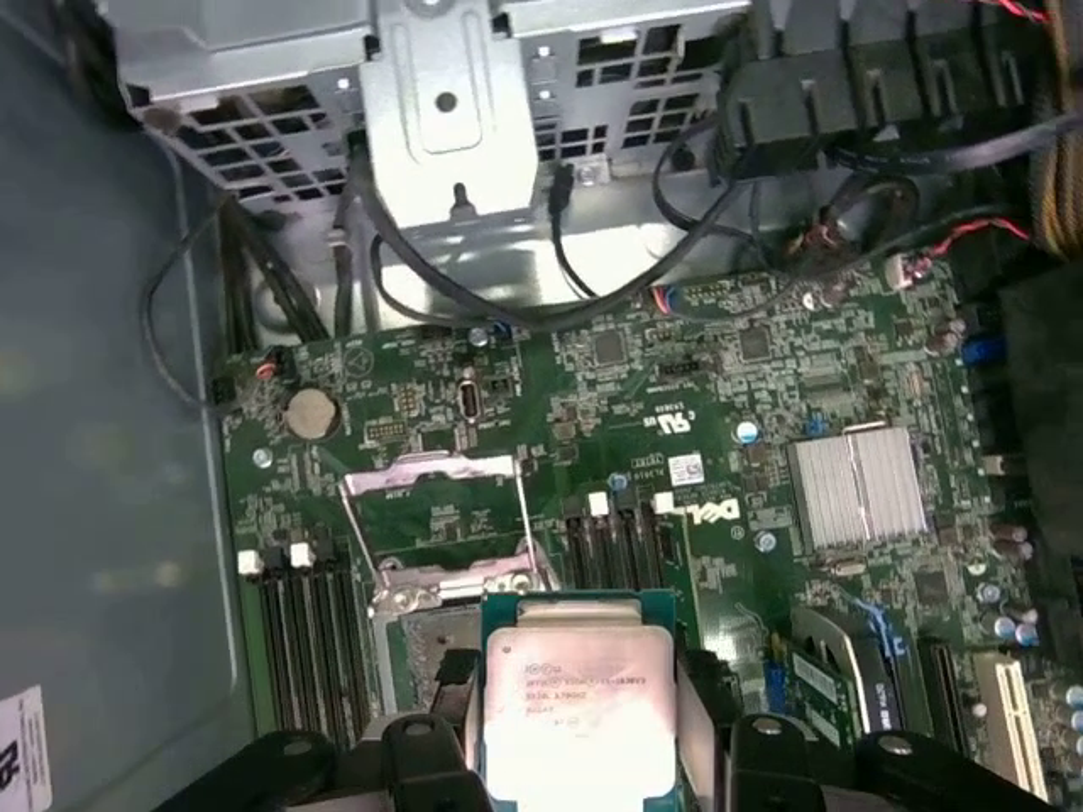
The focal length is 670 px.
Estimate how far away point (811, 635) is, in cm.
22.4
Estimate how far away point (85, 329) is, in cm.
20.5
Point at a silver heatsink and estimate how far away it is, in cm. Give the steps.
Location: (855, 481)
Edge pixels: (798, 499), (916, 477)
Span in the image = sqrt((916 - 798)**2 + (499 - 477)**2) = 120 px
True span ~ 4.6 cm
Depth = focal length * true span / span in the image = 670 * 4.6 / 120 = 25.7 cm
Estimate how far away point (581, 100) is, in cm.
24.1
